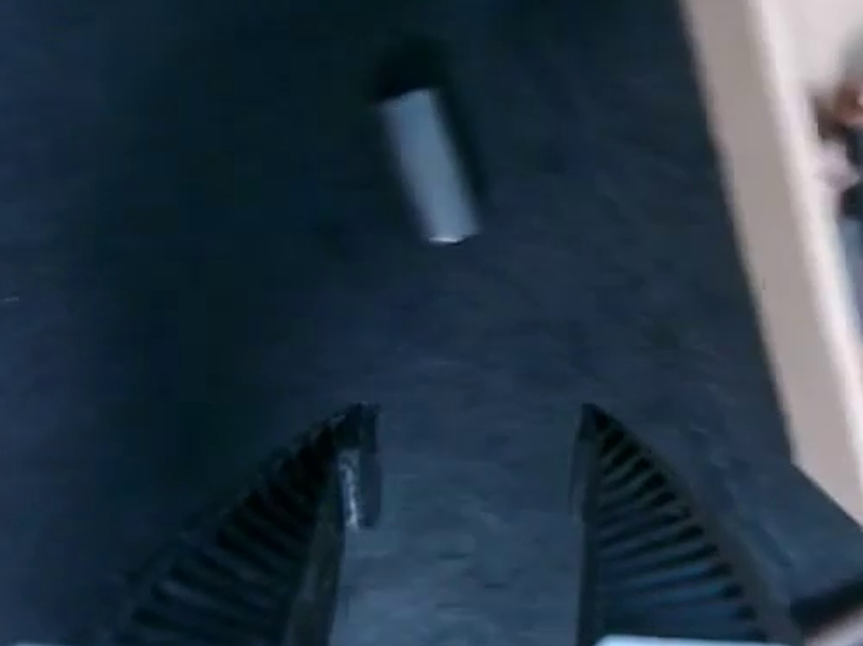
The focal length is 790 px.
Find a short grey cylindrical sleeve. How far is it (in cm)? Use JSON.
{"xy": [426, 157], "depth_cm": 19.0}
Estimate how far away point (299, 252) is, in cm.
20.6
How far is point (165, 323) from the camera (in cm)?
20.5
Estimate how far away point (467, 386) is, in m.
0.219
